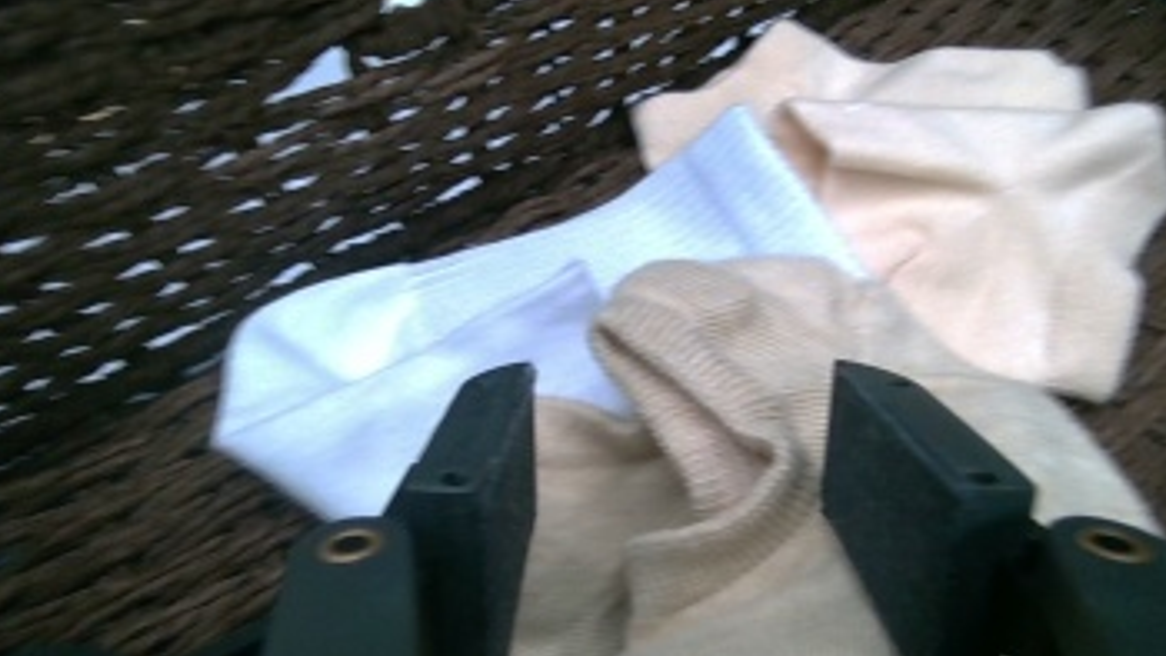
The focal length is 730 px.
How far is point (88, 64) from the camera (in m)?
0.133
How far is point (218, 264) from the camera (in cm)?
17.5
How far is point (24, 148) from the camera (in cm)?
13.5
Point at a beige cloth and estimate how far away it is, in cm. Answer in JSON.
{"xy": [997, 188], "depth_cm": 17.3}
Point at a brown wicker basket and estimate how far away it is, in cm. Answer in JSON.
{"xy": [131, 198], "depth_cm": 15.1}
